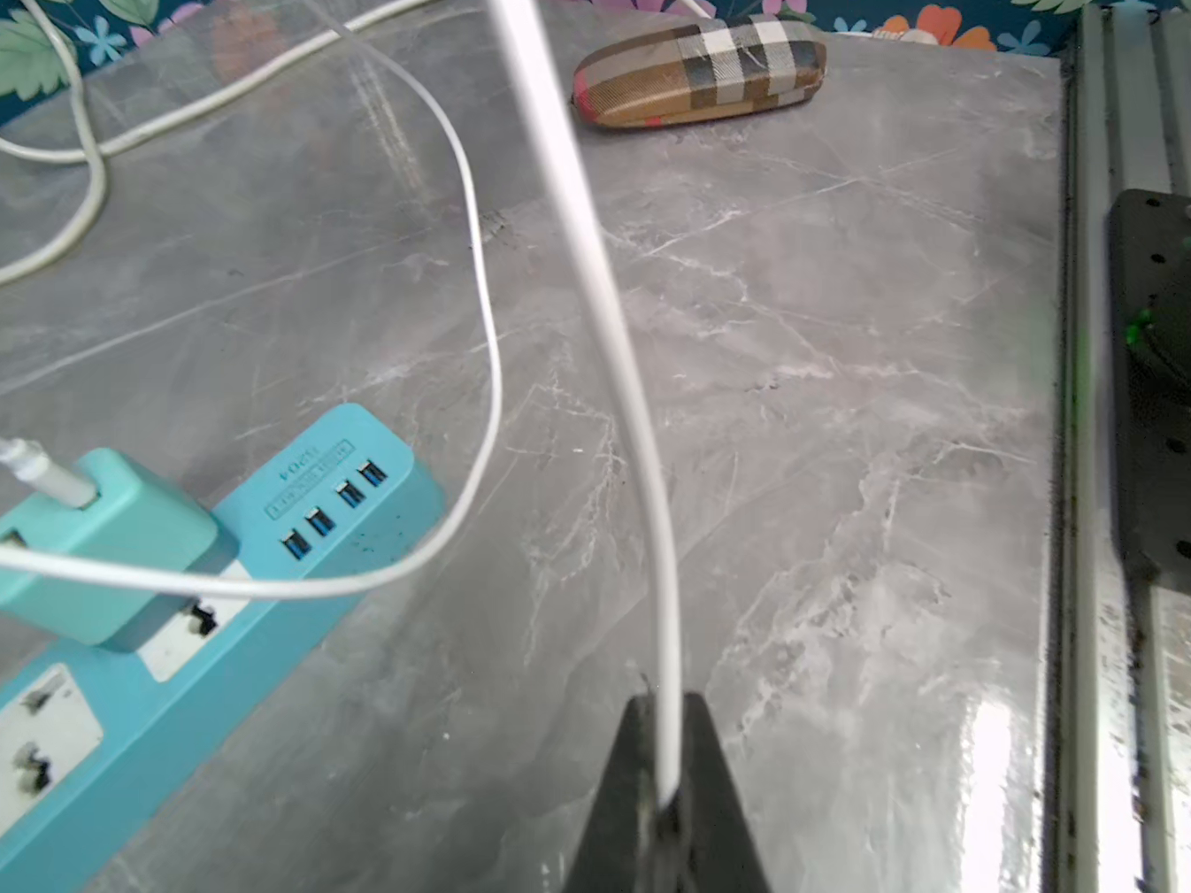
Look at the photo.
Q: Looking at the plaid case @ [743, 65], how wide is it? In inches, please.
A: 2.2 in
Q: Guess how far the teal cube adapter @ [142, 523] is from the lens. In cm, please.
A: 16.9 cm
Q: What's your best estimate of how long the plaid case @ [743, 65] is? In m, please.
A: 0.162 m
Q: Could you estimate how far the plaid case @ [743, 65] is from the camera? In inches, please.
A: 14.5 in
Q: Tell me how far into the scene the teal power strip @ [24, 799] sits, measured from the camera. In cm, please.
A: 16.2 cm
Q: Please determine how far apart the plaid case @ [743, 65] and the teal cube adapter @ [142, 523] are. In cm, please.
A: 35.6 cm
